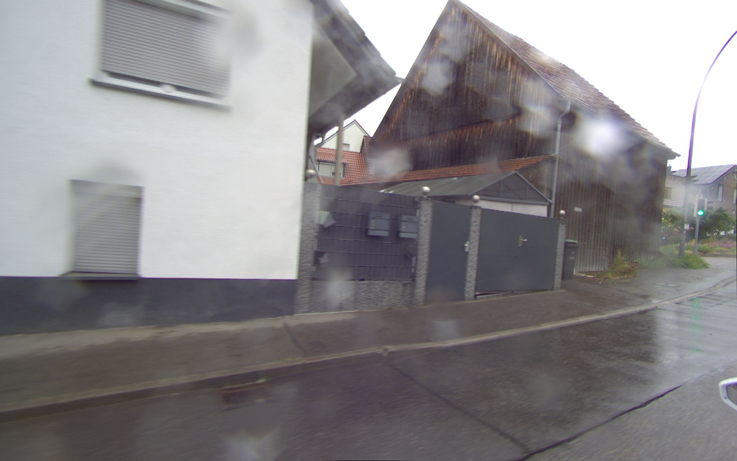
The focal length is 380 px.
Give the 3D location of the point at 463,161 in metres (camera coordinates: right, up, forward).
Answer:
(3.40, 2.51, 13.86)

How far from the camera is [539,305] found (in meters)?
7.28

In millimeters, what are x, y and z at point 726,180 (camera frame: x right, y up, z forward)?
(50850, 7237, 54134)

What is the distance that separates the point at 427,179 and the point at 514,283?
17.6 feet

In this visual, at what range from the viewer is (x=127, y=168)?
15.3 feet

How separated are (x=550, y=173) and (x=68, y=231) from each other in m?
11.5

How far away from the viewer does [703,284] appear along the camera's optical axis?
10912 millimetres

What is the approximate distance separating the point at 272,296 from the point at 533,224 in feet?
19.9

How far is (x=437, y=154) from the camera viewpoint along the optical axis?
15050 mm

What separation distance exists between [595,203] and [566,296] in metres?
6.69

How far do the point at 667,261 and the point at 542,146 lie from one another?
8.62 meters

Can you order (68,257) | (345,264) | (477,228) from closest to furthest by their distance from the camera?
(68,257) < (345,264) < (477,228)

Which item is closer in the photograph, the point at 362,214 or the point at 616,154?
the point at 362,214

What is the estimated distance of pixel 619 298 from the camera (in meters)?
8.19

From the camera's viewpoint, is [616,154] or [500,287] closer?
[500,287]

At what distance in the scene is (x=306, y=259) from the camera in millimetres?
5654

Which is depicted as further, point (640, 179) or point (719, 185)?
point (719, 185)

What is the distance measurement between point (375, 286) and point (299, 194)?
1984mm

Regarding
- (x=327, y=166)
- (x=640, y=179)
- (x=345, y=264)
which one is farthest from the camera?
(x=327, y=166)

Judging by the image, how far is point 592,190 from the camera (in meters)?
13.0

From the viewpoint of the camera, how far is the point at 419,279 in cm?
677

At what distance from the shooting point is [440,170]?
44.0 ft

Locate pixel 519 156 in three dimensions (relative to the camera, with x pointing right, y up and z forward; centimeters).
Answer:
(474, 237, 1207)
